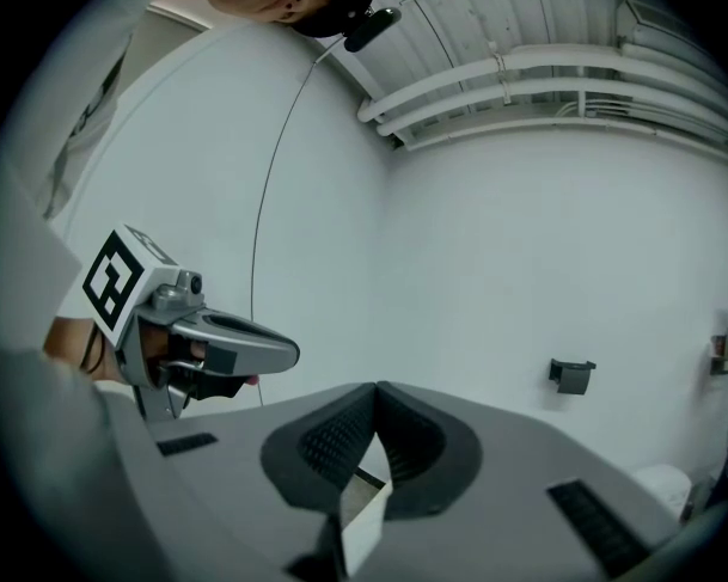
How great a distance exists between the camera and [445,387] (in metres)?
0.805

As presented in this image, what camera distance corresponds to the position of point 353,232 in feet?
3.373

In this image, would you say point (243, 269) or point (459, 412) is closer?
point (459, 412)

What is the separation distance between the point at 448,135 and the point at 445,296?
115.0 cm

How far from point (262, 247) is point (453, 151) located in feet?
4.491

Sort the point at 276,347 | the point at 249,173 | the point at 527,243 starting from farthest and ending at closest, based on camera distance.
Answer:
1. the point at 527,243
2. the point at 249,173
3. the point at 276,347

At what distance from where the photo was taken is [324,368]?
2.934 feet

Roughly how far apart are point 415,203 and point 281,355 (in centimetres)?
126.4

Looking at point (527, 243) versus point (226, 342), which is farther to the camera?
point (527, 243)

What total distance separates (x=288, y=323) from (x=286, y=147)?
79.2 centimetres

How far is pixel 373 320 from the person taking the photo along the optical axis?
1.163m

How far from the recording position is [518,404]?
571 millimetres

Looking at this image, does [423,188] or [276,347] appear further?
[423,188]

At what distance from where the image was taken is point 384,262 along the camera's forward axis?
120.0 centimetres

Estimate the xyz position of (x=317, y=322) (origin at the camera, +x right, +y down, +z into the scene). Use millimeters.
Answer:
(-228, 151, 858)

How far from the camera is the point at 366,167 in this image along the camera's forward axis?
1092 mm

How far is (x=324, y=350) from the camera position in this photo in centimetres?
89.4

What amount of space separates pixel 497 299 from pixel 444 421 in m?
0.906

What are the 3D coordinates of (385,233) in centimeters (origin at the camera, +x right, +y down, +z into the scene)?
(15.1, -40.9, 124.1)

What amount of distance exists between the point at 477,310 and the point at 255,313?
0.985m

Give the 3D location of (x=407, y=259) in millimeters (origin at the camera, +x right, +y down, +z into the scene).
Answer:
(268, -195, 1096)

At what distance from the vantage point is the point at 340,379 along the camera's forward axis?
38.57 inches

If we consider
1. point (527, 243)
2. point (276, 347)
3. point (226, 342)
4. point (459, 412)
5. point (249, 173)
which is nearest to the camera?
point (459, 412)
